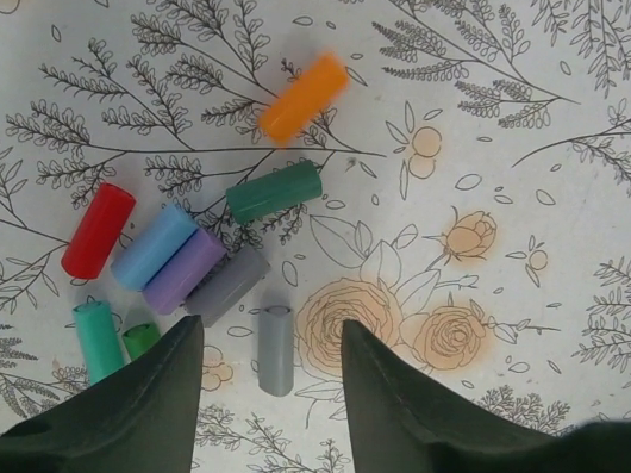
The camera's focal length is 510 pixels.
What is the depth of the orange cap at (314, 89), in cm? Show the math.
True size ~ 3.2 cm
Edges: (268, 135), (340, 64)
Size in pixels = sqrt((340 - 268)**2 + (135 - 64)**2) = 101 px
Distance = focal length * true size / size in pixels = 510 * 3.2 / 101 = 16.2 cm
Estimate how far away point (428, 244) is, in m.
0.185
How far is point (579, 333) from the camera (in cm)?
20.2
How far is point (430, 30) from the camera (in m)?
0.166
